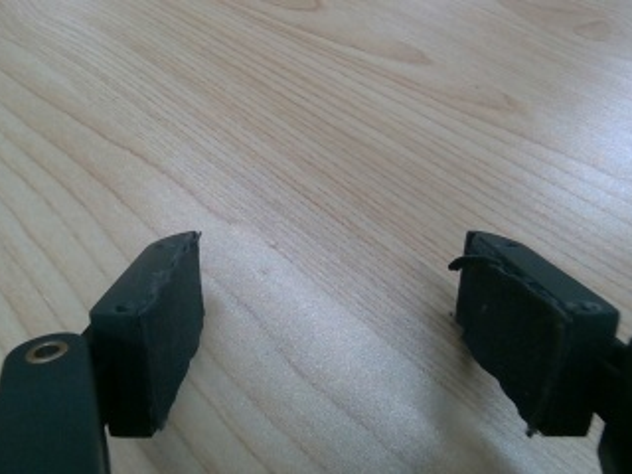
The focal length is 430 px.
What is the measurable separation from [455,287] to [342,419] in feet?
0.14

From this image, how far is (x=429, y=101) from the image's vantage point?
147 millimetres

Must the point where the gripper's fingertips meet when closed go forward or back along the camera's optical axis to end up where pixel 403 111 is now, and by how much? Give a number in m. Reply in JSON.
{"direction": "forward", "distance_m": 0.031}

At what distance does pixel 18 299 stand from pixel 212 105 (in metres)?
0.08

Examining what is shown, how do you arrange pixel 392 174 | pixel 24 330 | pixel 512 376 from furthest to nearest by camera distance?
pixel 392 174 → pixel 24 330 → pixel 512 376

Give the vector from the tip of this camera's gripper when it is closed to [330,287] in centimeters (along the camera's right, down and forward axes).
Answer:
(0.0, 0.7, -0.2)

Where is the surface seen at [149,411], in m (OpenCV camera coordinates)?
(-0.026, 0.027, 0.064)

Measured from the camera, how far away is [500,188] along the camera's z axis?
129 mm

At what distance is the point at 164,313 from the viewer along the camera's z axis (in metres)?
0.07

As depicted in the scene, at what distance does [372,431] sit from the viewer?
94mm

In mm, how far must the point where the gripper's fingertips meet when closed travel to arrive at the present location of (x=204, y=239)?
35

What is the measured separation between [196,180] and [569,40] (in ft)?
0.49

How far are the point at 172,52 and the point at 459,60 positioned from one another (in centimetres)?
10.5

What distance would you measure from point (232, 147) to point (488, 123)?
8.4 cm

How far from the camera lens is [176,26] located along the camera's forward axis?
0.536 ft

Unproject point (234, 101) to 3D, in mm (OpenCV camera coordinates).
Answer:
(-28, -46, 144)

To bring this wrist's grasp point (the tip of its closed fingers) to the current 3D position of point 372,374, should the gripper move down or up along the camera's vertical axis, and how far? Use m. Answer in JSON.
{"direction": "down", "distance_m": 0.025}

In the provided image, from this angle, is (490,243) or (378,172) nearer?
(490,243)

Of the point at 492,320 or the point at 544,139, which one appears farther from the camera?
the point at 544,139

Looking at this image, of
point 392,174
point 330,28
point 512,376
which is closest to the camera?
point 512,376

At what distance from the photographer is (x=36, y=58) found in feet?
0.50

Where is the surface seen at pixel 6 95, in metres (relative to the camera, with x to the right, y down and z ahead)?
(-0.107, -0.049, 0.142)

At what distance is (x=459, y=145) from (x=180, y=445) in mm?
115

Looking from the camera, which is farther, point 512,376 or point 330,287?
point 330,287

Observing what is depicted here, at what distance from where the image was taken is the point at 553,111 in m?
0.15

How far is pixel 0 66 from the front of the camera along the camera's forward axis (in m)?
0.15

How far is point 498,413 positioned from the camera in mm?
97
